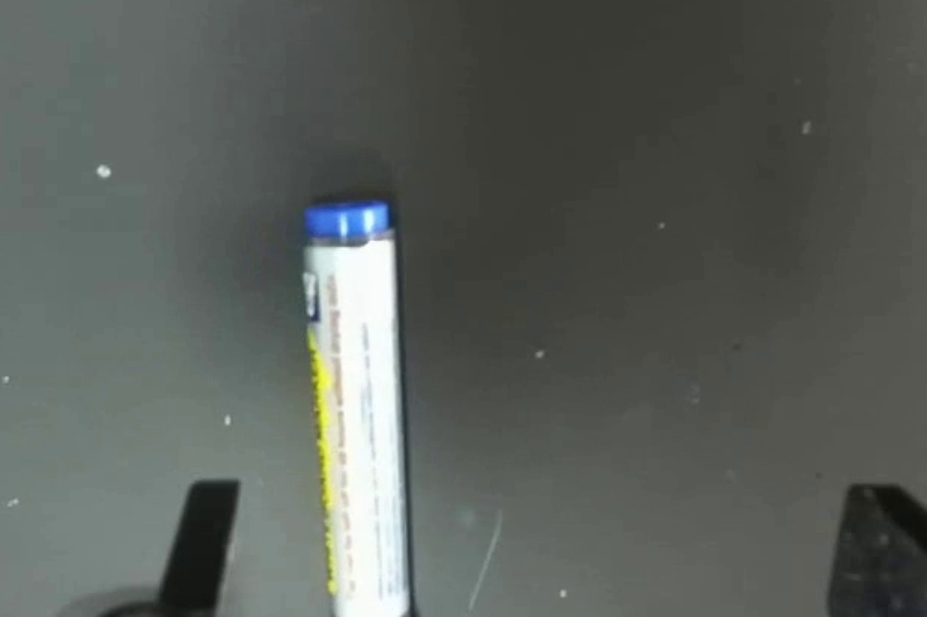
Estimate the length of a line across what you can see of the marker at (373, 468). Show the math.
True span ≈ 1.9 cm
Opposite edges: (321, 472), (408, 467)
Apparent span = sqrt((408 - 321)^2 + (472 - 467)^2) = 87 px
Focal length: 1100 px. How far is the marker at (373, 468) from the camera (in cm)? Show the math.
Distance from the camera = focal length * true span / apparent span = 1100 * 1.9 / 87 = 24.0 cm
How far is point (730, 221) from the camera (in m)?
0.230
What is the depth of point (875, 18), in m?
0.218
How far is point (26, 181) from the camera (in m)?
0.234
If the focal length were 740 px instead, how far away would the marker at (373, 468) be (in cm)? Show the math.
Distance from the camera = focal length * true span / apparent span = 740 * 1.9 / 87 = 16.2 cm
